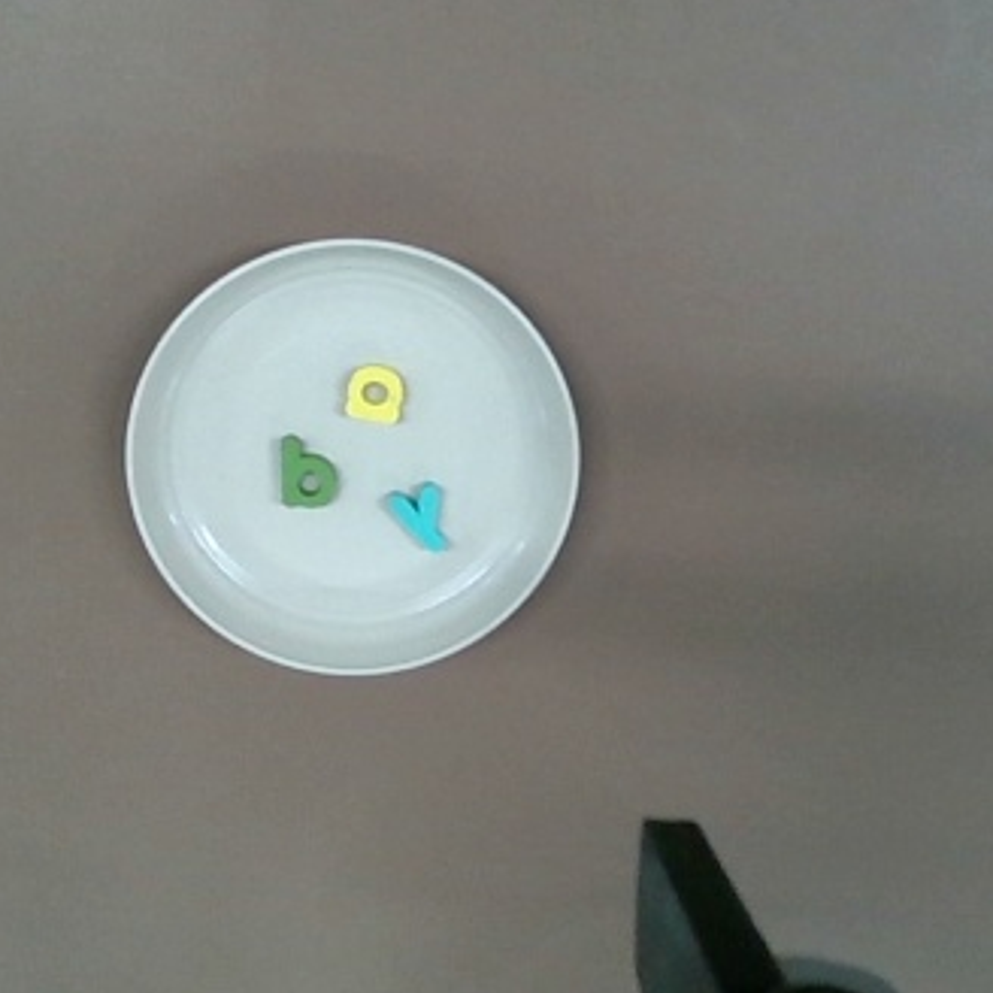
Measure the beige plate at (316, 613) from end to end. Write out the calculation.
Physical span ≈ 19.9 cm
Edge pixels: (125, 457), (579, 457)
Apparent span = 579 - 125 = 454 px
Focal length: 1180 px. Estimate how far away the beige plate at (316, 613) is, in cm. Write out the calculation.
Depth = focal length × physical span / apparent span = 1180 × 19.9 / 454 = 51.7 cm
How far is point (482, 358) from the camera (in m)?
0.519
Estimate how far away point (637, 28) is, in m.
0.494
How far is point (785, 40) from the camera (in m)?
0.494
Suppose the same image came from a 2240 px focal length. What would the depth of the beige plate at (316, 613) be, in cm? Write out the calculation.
Depth = focal length × physical span / apparent span = 2240 × 19.9 / 454 = 98.2 cm
